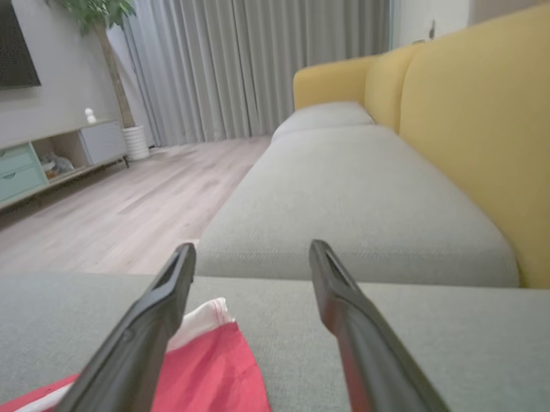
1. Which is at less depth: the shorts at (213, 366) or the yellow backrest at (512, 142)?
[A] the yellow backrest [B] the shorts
B
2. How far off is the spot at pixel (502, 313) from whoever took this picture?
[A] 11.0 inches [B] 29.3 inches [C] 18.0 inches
A
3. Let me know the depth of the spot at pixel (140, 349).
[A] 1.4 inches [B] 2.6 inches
B
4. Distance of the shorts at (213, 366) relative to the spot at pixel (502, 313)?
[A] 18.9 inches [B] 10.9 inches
B
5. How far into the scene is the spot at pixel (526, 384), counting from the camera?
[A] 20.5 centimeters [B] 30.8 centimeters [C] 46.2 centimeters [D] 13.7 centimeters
A
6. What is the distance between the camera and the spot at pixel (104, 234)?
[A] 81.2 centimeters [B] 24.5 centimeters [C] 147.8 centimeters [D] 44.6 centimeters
C
